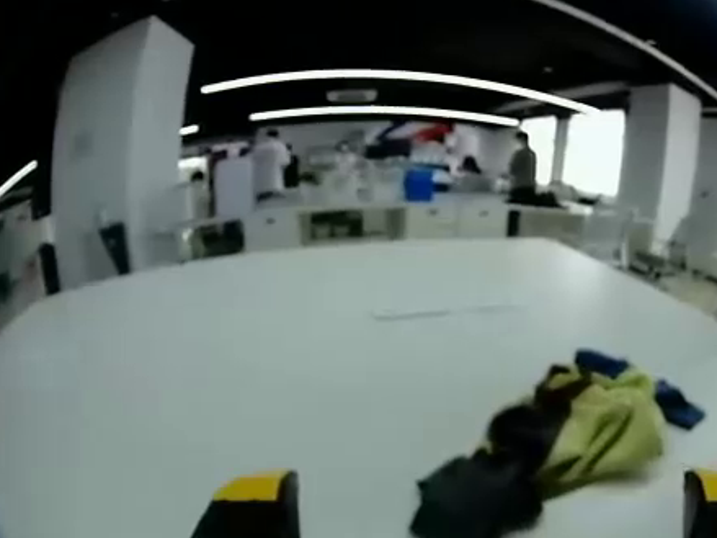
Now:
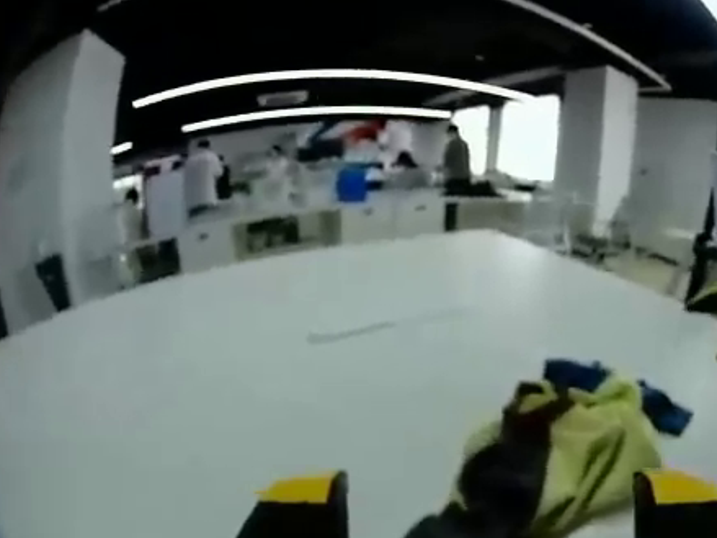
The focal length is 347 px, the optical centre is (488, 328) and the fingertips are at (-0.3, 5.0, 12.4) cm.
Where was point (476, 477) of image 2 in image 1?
[503, 428]
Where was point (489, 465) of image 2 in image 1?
[516, 424]
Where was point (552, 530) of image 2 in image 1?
[559, 482]
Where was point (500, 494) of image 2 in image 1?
[521, 442]
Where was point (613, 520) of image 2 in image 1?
[613, 487]
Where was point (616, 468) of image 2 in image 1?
[622, 440]
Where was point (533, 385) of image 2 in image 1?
[562, 367]
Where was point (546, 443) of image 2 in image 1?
[566, 414]
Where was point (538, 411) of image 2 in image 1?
[563, 388]
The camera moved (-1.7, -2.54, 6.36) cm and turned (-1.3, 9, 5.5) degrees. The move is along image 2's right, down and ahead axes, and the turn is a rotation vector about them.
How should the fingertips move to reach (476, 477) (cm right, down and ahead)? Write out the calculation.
Same point in image 1: (503, 428)
Lens distortion: too large to triangulate
Depth by eye ~ 22.5 cm
Right of the camera ~ -0.8 cm
Down from the camera ~ 10.3 cm
Offset = (right, down, depth) - fingertips = (-0.8, 10.3, 22.5) - (-0.3, 5.0, 12.4) = (-0.5, 5.3, 10.1) cm
If I closed now, would that point be between the fingertips? no
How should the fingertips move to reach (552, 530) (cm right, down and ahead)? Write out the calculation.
Same point in image 1: (559, 482)
Lens distortion: too large to triangulate
Depth by eye ~ 22.5 cm
Right of the camera ~ 4.8 cm
Down from the camera ~ 15.1 cm
Offset = (right, down, depth) - fingertips = (4.8, 15.1, 22.5) - (-0.3, 5.0, 12.4) = (5.1, 10.1, 10.1) cm
If I closed now, would that point be between the fingertips? no
